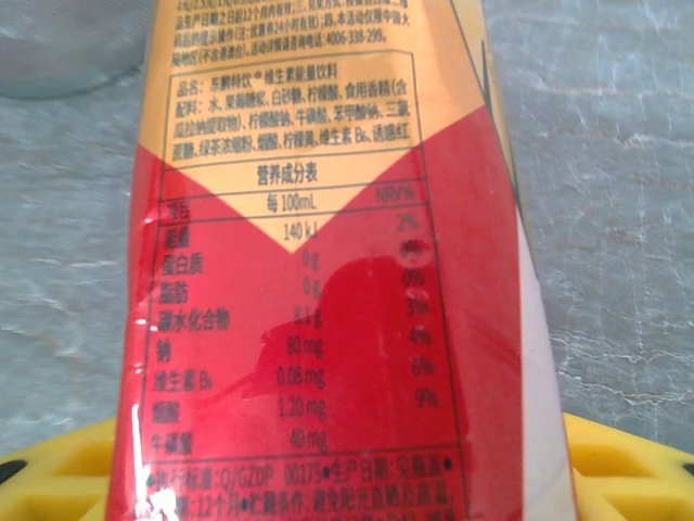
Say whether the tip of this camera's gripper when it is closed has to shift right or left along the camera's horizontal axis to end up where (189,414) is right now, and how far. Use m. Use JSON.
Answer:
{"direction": "left", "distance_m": 0.019}

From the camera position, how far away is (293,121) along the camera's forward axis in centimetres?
5.8

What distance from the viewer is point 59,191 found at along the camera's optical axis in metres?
0.281

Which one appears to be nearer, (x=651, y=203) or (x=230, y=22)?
(x=230, y=22)

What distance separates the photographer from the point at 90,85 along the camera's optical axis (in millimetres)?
322

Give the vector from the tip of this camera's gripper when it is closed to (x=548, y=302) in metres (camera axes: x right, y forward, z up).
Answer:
(0.098, 0.117, 0.013)

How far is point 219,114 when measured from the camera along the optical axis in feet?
0.193

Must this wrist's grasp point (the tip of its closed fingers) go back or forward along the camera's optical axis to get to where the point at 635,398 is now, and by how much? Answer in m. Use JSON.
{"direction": "forward", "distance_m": 0.092}

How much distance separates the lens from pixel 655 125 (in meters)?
0.252

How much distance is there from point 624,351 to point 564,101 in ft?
0.529

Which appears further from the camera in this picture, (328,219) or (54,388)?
(54,388)

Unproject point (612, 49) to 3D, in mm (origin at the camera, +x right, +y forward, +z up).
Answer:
(178, 286, 141)

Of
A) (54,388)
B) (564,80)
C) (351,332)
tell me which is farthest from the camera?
(564,80)

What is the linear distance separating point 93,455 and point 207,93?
2.30 inches

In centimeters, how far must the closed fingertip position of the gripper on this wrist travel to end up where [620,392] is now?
15.4

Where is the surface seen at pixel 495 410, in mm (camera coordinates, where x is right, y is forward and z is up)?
(16, 47, -17)

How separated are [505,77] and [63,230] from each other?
0.999ft

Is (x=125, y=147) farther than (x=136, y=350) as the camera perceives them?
Yes

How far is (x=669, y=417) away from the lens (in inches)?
7.12

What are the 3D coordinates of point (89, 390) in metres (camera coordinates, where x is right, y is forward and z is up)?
(-0.134, 0.214, -0.068)

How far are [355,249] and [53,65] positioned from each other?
1.175ft

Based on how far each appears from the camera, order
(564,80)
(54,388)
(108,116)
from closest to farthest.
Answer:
(54,388) < (564,80) < (108,116)

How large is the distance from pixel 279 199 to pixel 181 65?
2.6 centimetres

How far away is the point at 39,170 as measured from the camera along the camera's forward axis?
0.291m

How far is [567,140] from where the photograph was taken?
0.834ft

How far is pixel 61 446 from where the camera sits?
0.220 ft

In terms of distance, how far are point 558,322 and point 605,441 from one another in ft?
0.484
